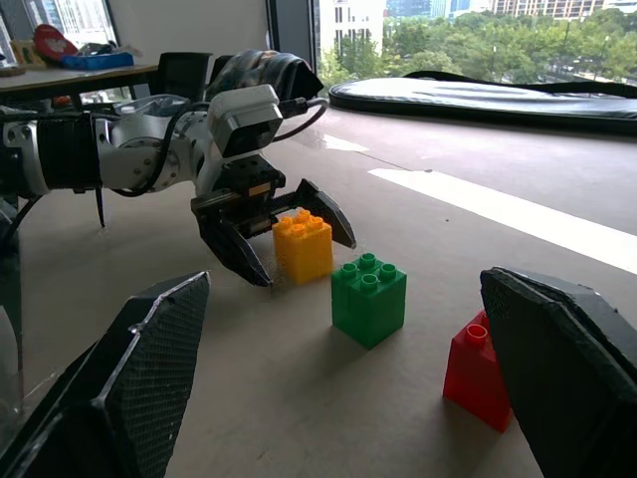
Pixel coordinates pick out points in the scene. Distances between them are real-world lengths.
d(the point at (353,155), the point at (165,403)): 47 cm
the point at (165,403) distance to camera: 7 cm
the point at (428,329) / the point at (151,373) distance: 19 cm
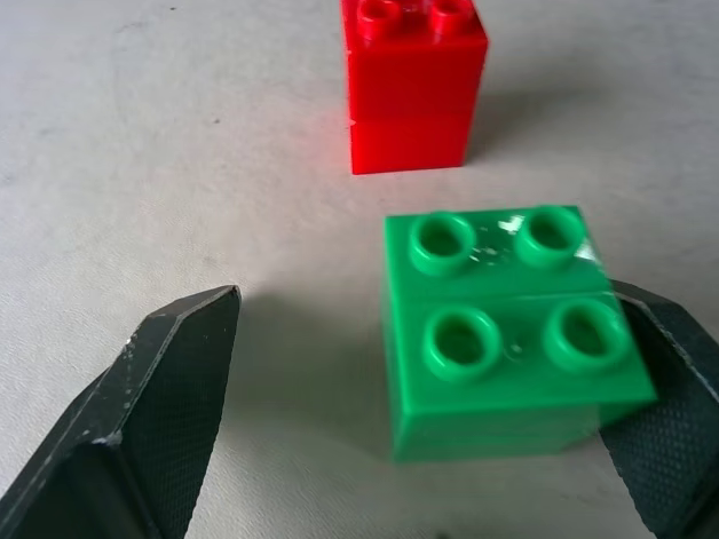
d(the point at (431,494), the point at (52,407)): 8 cm
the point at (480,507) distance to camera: 8 cm
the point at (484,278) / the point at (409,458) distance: 4 cm
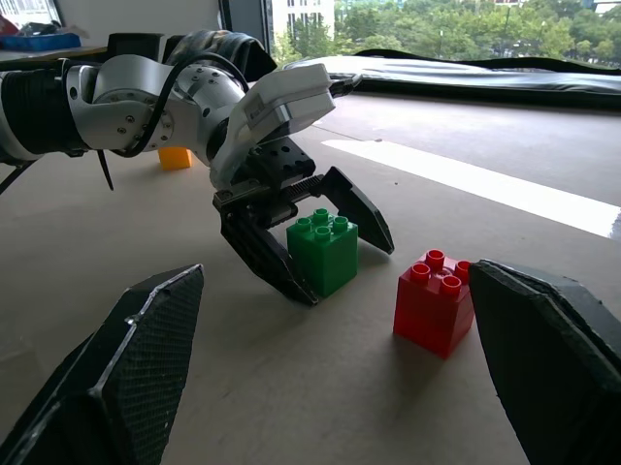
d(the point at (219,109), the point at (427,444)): 23 cm
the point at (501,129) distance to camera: 46 cm
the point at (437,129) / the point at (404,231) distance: 25 cm
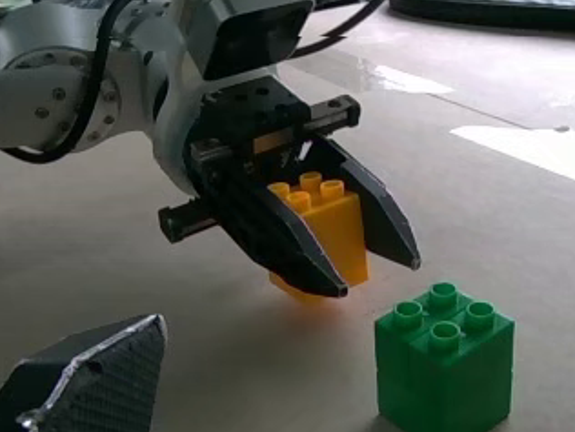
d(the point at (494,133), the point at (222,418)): 27 cm
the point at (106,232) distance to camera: 37 cm
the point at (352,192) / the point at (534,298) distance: 9 cm
